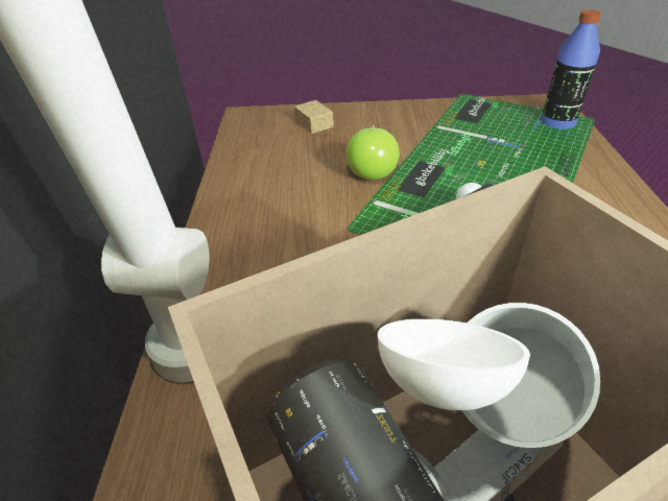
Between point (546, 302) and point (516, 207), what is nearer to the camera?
point (516, 207)

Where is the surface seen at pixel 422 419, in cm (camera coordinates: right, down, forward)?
(8.4, 16.1, 45.4)

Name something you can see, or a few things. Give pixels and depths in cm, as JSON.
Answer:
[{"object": "bottle", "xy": [572, 73], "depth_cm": 80.1}, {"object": "box", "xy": [313, 116], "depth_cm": 87.1}, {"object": "mug", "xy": [543, 381], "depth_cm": 36.7}, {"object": "bowl", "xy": [454, 352], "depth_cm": 32.6}]

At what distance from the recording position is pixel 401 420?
45.4 centimetres

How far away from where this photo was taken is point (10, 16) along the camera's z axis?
0.25 meters

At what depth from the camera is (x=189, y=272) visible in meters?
0.42

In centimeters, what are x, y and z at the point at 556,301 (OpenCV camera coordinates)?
(18.9, 4.3, 40.4)

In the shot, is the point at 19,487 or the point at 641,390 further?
the point at 19,487

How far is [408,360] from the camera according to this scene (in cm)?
25.8

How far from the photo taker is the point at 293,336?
33.9 cm

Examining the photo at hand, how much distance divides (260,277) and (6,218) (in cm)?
29.0

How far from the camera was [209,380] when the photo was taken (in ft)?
0.80

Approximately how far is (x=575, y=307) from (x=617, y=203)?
0.40m

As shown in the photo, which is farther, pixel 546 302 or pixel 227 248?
pixel 227 248

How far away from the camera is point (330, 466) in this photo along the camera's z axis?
0.865ft

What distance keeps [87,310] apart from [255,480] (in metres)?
0.30

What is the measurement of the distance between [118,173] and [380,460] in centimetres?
25.7

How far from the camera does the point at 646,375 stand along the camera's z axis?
1.141 ft
